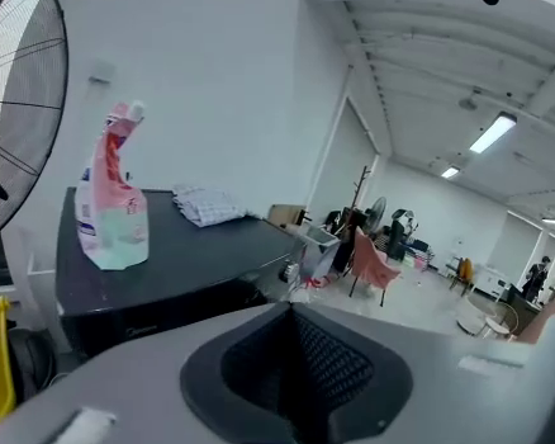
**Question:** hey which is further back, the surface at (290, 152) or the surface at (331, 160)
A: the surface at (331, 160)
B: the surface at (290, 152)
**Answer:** A

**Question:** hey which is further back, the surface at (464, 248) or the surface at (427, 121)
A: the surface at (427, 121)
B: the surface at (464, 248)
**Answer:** B

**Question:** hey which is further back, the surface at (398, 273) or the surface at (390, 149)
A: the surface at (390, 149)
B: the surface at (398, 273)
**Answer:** A

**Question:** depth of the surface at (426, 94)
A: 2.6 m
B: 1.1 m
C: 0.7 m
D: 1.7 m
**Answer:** D

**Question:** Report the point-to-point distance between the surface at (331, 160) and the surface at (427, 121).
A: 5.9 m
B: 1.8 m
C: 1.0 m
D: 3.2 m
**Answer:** B

